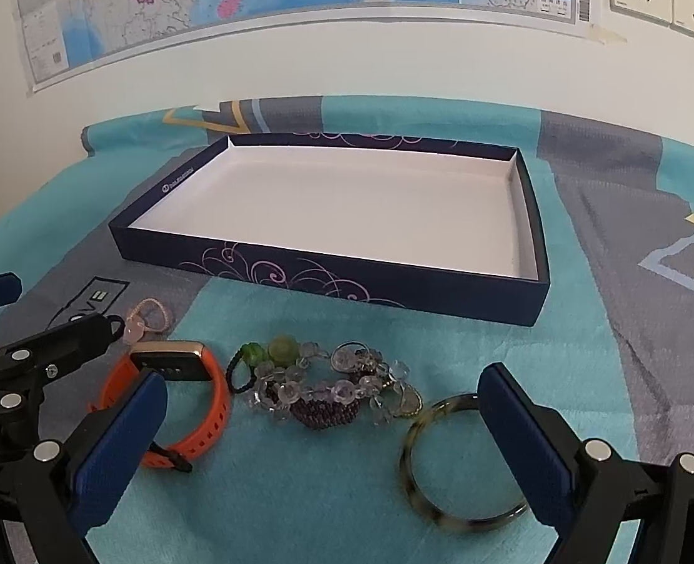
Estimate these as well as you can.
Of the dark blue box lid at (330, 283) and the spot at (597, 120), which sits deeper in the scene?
the spot at (597, 120)
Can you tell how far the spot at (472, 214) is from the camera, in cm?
approx. 27.8 cm
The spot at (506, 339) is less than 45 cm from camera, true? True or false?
true
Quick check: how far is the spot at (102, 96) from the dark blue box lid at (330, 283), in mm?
approx. 568 mm
